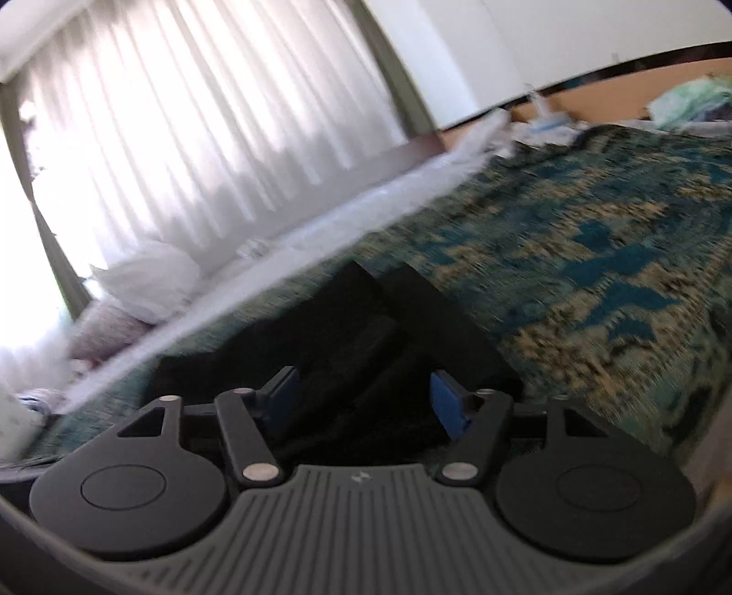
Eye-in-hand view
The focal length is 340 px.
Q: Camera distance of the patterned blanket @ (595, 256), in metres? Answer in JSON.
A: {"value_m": 0.205}
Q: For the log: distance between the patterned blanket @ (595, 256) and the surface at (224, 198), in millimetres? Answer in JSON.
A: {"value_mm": 1732}
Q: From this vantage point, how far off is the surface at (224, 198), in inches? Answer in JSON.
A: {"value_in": 64.1}
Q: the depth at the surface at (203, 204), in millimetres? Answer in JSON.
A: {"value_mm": 1615}
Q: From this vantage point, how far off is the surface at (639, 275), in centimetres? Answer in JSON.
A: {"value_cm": 15.9}
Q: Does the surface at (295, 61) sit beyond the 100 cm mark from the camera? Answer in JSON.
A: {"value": true}
